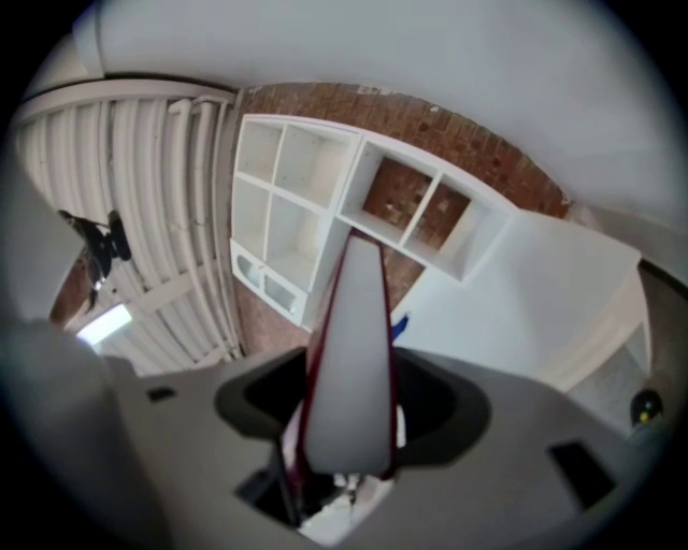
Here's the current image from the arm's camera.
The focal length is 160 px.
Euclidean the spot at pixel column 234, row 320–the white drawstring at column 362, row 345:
no white drawstring in view
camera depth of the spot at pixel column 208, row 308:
64.1 inches
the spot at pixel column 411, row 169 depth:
25.3 inches
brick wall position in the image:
column 400, row 191
